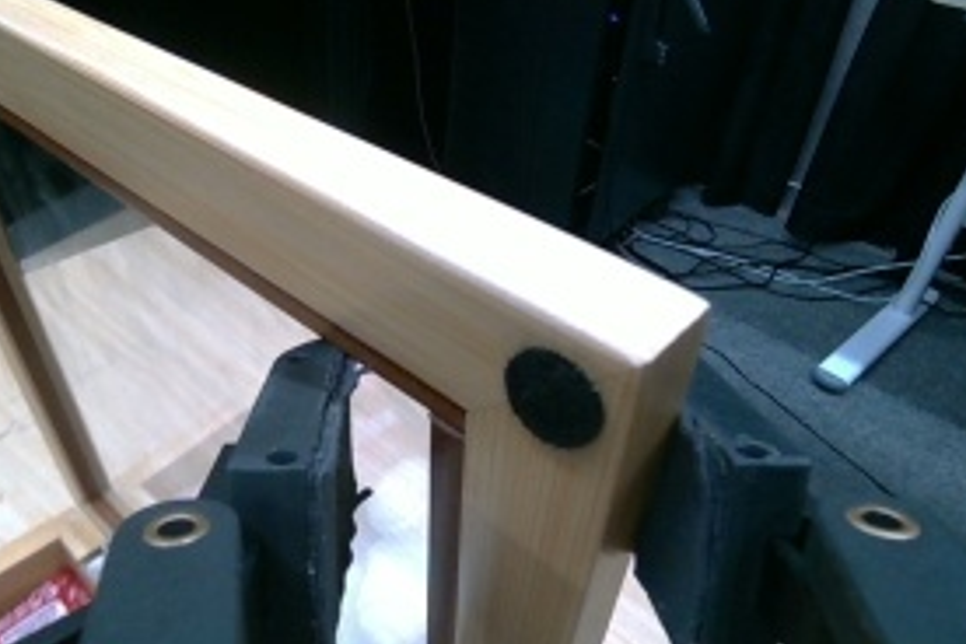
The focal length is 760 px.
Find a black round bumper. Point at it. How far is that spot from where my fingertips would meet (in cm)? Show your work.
Where the fingertips would meet: pixel (475, 384), depth ≈ 11.2 cm
Black round bumper: pixel (551, 397), depth ≈ 7.2 cm
Forward = object depth - fingertip depth = 7.2 - 11.2 = -4.0 cm
Right of the fingertips ≈ 0.4 cm
Down from the fingertips ≈ -0.1 cm
Total distance = √(forward² + right² + down²) = √((-4.0)² + 0.4² + (-0.1)²) = 4.0 cm
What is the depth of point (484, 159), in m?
1.600
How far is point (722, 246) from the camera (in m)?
1.886
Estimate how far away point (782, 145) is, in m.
1.914
